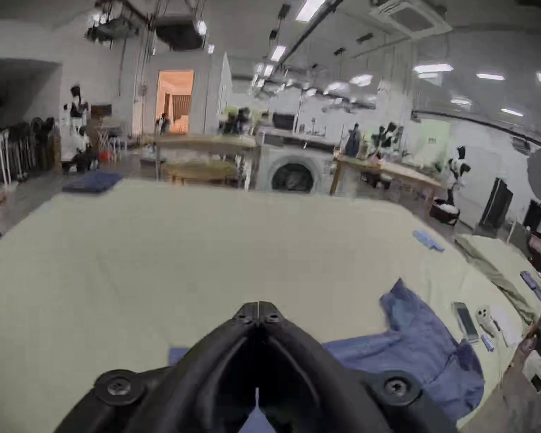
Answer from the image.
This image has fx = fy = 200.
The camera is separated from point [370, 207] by 1.08m.
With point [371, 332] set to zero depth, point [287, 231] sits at 0.33m.
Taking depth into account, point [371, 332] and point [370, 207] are 0.86m apart.
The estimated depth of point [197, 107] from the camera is 5.24m.
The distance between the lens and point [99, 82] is 3.07m.
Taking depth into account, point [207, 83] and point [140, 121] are 2.32m apart.
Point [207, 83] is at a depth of 4.96m.
